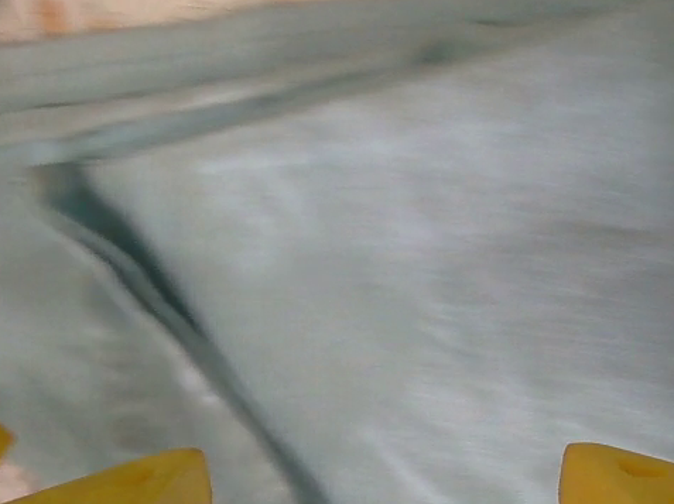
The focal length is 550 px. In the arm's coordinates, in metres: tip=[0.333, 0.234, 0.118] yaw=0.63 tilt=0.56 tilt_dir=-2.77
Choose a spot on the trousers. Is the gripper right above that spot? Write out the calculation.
Trousers: pixel (459, 280)
Going straight down, the gripper lands at: (546, 292)
Offset right in the image ≈ -0.029 m
Offset up in the image ≈ 0.000 m
Image right, in the arm's axes = (cos(yaw), sin(yaw)) = (cos(0.63), sin(0.63)) = (0.808, 0.589)
Image up, in the arm's axes = (-sin(yaw), cos(yaw)) = (-0.589, 0.808)
Move = offset right × image right + offset up × image up = -0.029 × (0.808, 0.589) + 0.000 × (-0.589, 0.808) = (-0.023, -0.017) m
Target = tip + move = (0.333, 0.234) + (-0.023, -0.017) = (0.310, 0.217) m
Distance to move = √((-0.023)² + (-0.017)²) = 0.029 m
Lined up (within 0.02 m)? 0.029 ≥ 0.02, so no
